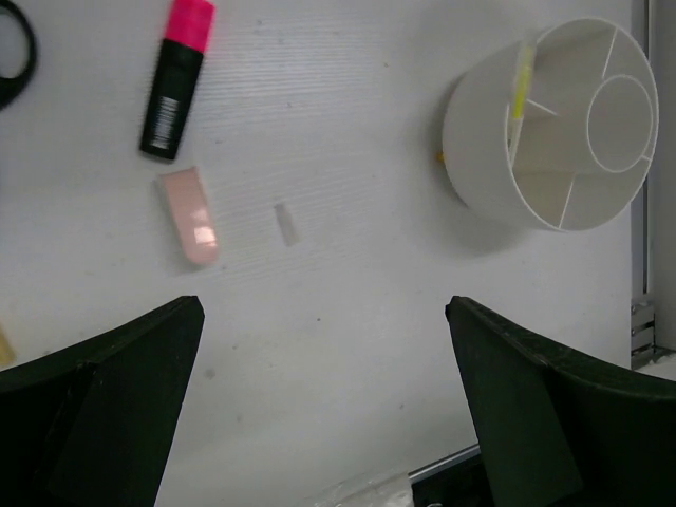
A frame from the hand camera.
What side-to-side motion aligns the claw with the black-handled scissors in m? Positive means right.
-0.187
How far is the pink eraser at 184,190 from where the fingertips are in m?
0.159
What's the distance from my viewpoint to the black-handled scissors in m?
0.244
